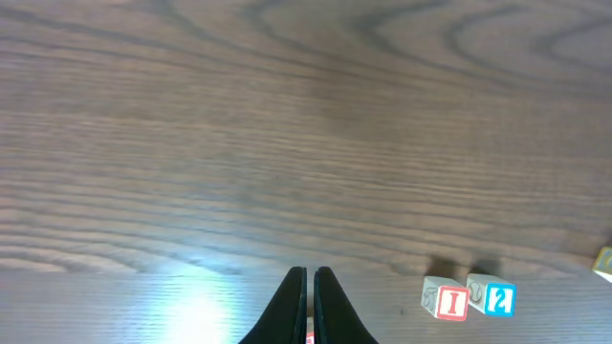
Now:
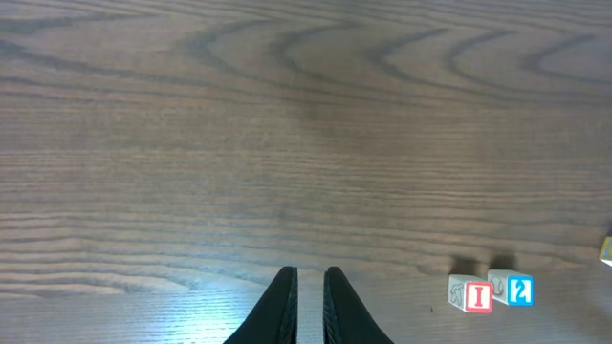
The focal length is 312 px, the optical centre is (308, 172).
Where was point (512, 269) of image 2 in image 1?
[494, 275]
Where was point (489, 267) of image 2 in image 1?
[469, 270]
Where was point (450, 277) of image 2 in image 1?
[426, 279]
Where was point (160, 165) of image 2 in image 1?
[111, 135]
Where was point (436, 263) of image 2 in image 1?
[412, 262]
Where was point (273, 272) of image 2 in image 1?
[231, 261]
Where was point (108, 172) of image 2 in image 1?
[52, 139]
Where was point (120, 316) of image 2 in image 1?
[60, 296]
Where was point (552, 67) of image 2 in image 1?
[567, 52]
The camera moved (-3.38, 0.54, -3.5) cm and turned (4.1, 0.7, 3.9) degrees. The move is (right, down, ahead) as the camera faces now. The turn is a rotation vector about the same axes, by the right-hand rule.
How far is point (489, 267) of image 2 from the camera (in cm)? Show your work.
Same point in image 1: (469, 270)
Lens distortion: small
Without the rotation = (469, 270) rotated by (-4.1, -0.7, -3.9) degrees = (475, 283)
Shift in y = 283 - 267 = 16 px
Pixels from centre = 283 - 172 = 111 px
Depth = (focal length * move down - pixels from centre * move ahead) / shift = (312 * 0.54 - 111 * (-3.5)) / 16 = (168.48 - (-388.5)) / 16 = 556.98 / 16 = 34.8 cm
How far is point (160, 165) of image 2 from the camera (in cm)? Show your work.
Same point in image 1: (111, 135)
Lens distortion: small
Without the rotation = (111, 135) rotated by (-4.1, -0.7, -3.9) degrees = (105, 171)
Shift in x = 105 - 160 = -55 px
Pixels from centre = 105 - 308 = -203 px
Depth = (focal length * move right - pixels from centre * move ahead) / shift = (312 * (-3.38) - (-203) * (-3.5)) / (-55) = (-1054.56 - 710.5) / (-55) = -1765.06 / (-55) = 32.1 cm
